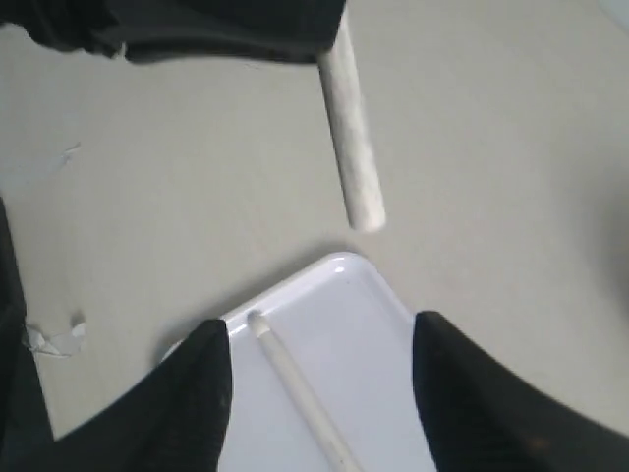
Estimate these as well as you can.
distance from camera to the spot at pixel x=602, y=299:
41.8 cm
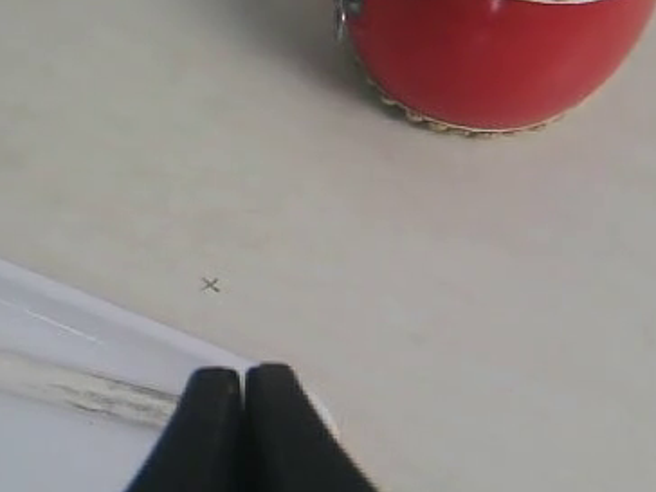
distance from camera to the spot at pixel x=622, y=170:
43.6 cm
